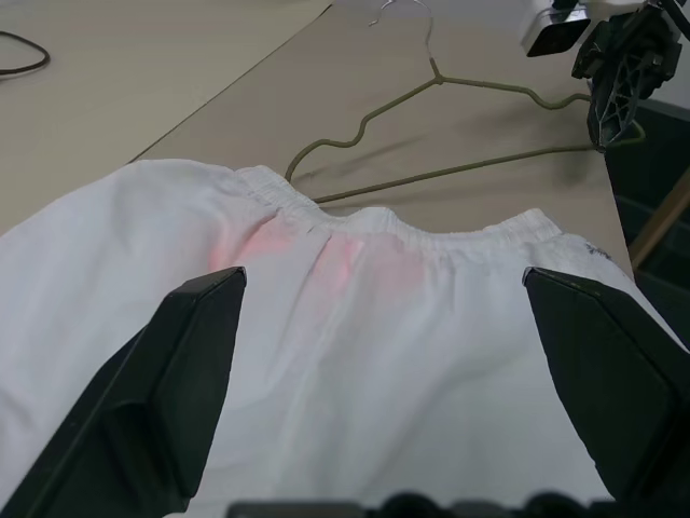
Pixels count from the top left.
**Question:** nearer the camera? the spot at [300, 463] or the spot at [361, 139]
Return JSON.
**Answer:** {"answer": "spot at [300, 463]"}

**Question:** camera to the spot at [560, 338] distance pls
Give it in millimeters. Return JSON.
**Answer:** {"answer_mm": 89}

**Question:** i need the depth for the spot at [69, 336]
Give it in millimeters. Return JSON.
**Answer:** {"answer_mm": 191}

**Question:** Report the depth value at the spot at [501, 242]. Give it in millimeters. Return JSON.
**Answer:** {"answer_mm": 278}

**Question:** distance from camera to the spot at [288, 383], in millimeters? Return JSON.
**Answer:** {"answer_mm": 191}

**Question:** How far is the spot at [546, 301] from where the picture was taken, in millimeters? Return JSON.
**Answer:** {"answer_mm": 96}

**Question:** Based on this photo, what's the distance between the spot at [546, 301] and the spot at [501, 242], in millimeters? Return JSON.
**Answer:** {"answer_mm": 192}

